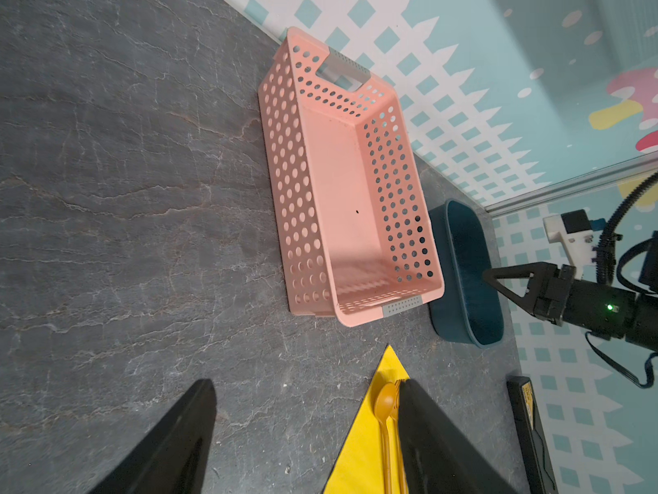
the pink perforated plastic basket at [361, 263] left-right relation to gripper ... Right.
the pink perforated plastic basket depth ... 40.1 centimeters.
